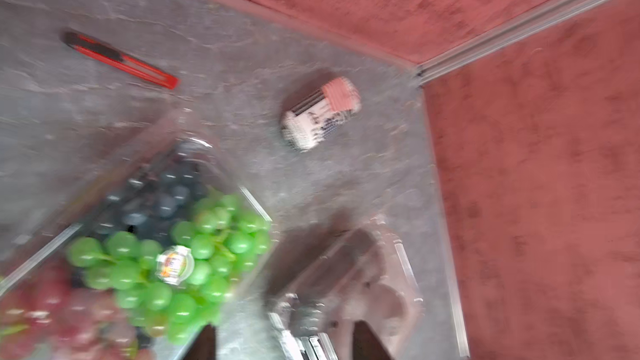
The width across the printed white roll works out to 5.7 cm.
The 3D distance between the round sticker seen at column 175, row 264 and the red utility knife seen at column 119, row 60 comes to 19.9 cm.
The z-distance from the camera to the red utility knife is 27.8 cm.
